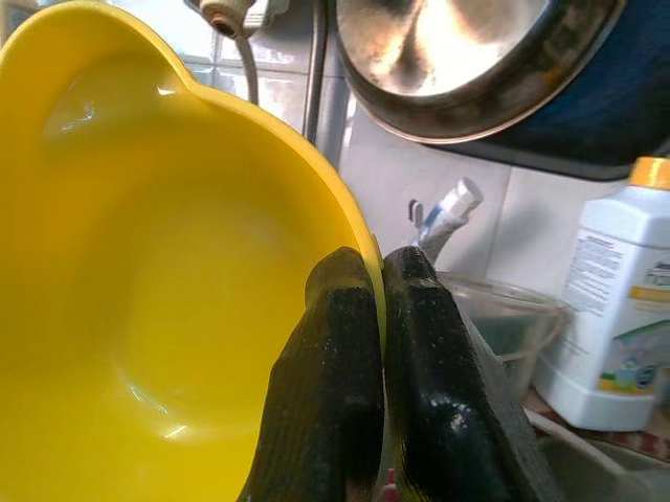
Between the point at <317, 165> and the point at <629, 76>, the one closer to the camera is the point at <317, 165>.
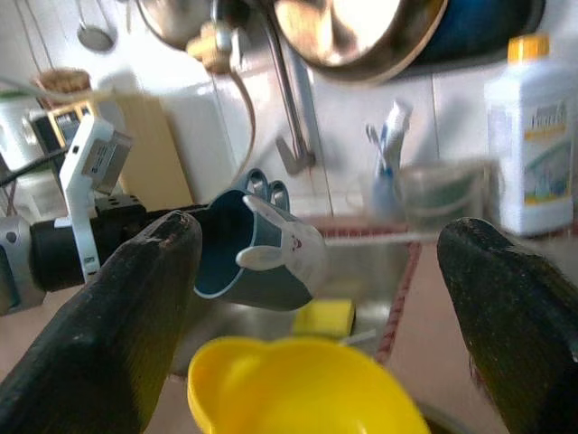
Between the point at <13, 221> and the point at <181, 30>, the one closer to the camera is the point at <13, 221>.
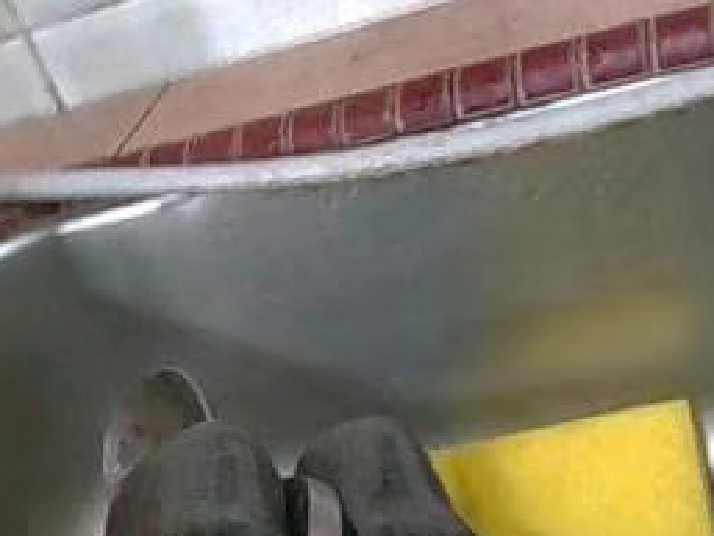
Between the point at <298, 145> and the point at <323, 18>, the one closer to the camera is the point at <298, 145>.
